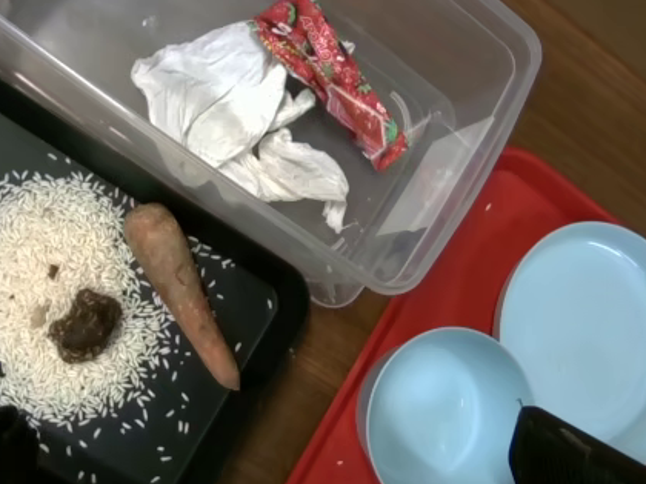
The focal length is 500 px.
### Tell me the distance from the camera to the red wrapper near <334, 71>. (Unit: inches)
It's 13.6 inches away.

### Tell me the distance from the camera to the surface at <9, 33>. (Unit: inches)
It's 8.5 inches away.

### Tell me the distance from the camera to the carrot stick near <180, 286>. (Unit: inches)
It's 11.4 inches away.

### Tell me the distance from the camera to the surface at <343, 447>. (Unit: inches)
It's 13.1 inches away.

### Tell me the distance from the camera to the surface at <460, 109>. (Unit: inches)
It's 14.7 inches away.

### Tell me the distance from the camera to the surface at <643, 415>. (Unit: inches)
It's 16.1 inches away.

